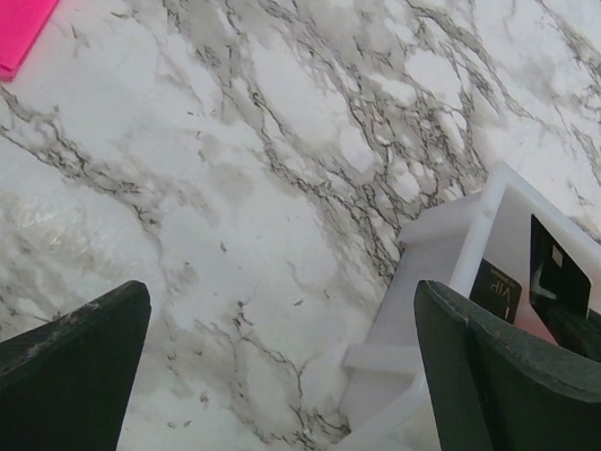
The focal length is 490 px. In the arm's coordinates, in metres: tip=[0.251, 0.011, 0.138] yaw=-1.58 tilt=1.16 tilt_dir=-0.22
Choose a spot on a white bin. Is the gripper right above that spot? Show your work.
White bin: pixel (467, 231)
Going straight down, the gripper lands at: (184, 317)
Offset right in the picture ≈ 0.131 m
Offset up in the picture ≈ 0.045 m
Picture right, in the arm's axes = (cos(yaw), sin(yaw)) = (cos(-1.58), sin(-1.58)) = (-0.009, -1.000)
Picture up, in the arm's axes = (-sin(yaw), cos(yaw)) = (1.000, -0.009)
Move = offset right * picture right + offset up * picture up = 0.131 * (-0.009, -1.000) + 0.045 * (1.000, -0.009) = (0.044, -0.131) m
Target = tip + move = (0.251, 0.011) + (0.044, -0.131) = (0.295, -0.120) m
Length of the move = sqrt(0.044^2 + (-0.131)^2) = 0.138 m
Lined up (within 0.02 m)? 0.138 >= 0.02, so no
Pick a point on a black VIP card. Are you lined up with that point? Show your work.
Black VIP card: pixel (497, 289)
Going straight down, the gripper lands at: (184, 317)
Offset right in the picture ≈ 0.214 m
Offset up in the picture ≈ 0.024 m
Picture right, in the arm's axes = (cos(yaw), sin(yaw)) = (cos(-1.58), sin(-1.58)) = (-0.009, -1.000)
Picture up, in the arm's axes = (-sin(yaw), cos(yaw)) = (1.000, -0.009)
Move = offset right * picture right + offset up * picture up = 0.214 * (-0.009, -1.000) + 0.024 * (1.000, -0.009) = (0.022, -0.214) m
Target = tip + move = (0.251, 0.011) + (0.022, -0.214) = (0.273, -0.203) m
Length of the move = sqrt(0.022^2 + (-0.214)^2) = 0.215 m
Lined up (within 0.02 m)? 0.215 >= 0.02, so no
